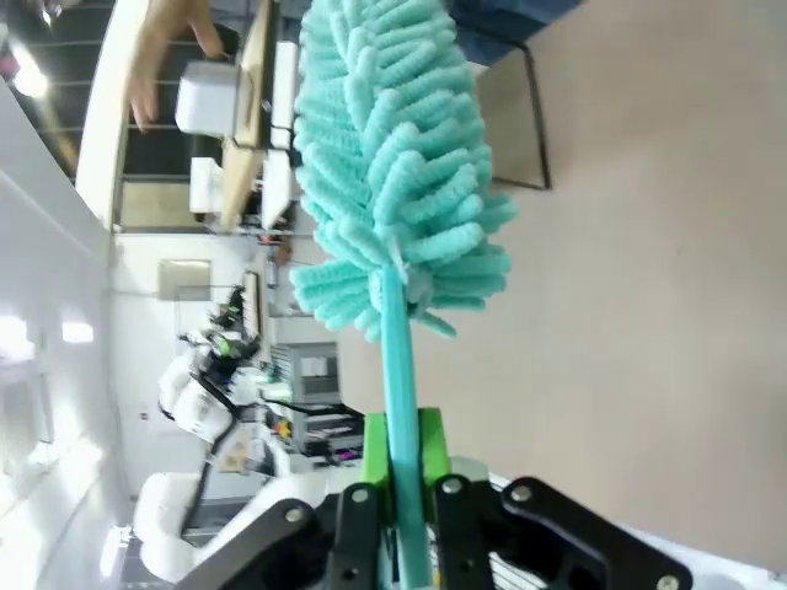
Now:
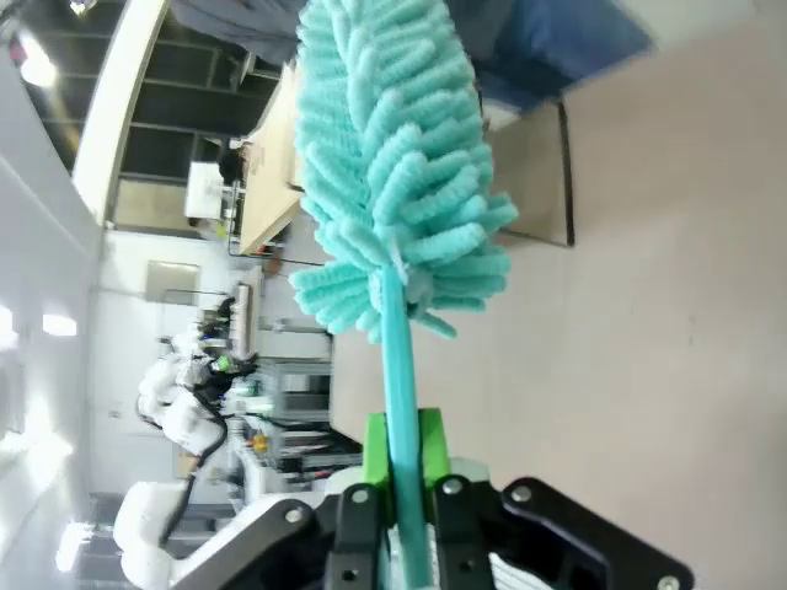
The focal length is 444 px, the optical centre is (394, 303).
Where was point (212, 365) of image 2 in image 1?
[213, 351]
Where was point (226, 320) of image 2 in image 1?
[238, 310]
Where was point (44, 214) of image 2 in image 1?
[50, 225]
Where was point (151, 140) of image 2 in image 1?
[151, 140]
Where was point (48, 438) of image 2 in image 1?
[78, 444]
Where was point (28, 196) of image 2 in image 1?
[32, 209]
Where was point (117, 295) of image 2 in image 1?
[132, 297]
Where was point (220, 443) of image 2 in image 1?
[230, 428]
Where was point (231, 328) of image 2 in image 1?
[243, 317]
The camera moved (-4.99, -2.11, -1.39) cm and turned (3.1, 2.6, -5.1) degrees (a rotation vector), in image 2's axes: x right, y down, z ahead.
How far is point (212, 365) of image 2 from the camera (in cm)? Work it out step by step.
Same point in image 1: (213, 351)
Lens distortion: too large to triangulate
Estimated depth ~ 97.0 cm
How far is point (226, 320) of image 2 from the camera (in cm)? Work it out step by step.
Same point in image 1: (238, 310)
Lens distortion: too large to triangulate
Estimated depth ~ 256.7 cm
